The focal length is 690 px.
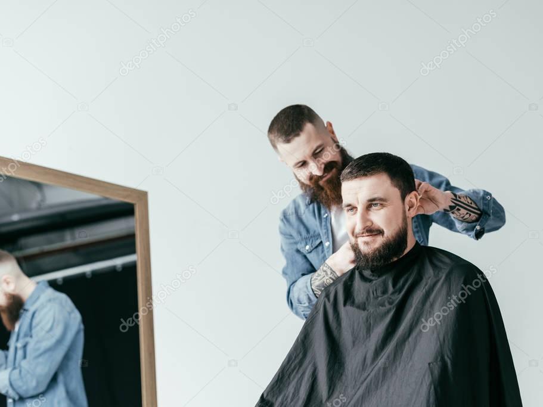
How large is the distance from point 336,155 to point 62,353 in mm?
1464

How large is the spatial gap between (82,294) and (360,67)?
1667 mm

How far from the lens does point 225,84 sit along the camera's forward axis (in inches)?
137

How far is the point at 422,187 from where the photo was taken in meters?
2.83

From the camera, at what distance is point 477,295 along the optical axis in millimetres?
2329

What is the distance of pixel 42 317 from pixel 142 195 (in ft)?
2.53

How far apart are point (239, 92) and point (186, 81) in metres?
0.28

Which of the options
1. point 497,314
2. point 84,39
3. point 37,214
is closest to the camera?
point 497,314

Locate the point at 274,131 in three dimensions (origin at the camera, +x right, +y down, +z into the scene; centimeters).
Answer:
(1, -34, 331)

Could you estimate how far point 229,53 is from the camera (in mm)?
3504

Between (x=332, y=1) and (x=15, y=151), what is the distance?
169 centimetres

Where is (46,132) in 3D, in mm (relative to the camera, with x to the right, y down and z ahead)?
(-1046, -329, 3205)

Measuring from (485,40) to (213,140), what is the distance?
1.38m

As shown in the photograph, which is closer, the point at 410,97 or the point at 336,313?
the point at 336,313

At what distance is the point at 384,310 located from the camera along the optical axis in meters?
2.50

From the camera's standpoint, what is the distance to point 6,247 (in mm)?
2736

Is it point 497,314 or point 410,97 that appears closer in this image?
point 497,314

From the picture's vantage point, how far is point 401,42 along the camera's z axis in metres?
3.29

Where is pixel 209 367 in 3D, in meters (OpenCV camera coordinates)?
(-0.29, 0.77, 3.25)

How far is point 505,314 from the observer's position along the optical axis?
290 cm

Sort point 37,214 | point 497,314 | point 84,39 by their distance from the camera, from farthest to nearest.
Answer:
point 84,39 > point 37,214 > point 497,314

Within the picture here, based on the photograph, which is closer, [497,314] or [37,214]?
[497,314]

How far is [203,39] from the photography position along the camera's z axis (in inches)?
139
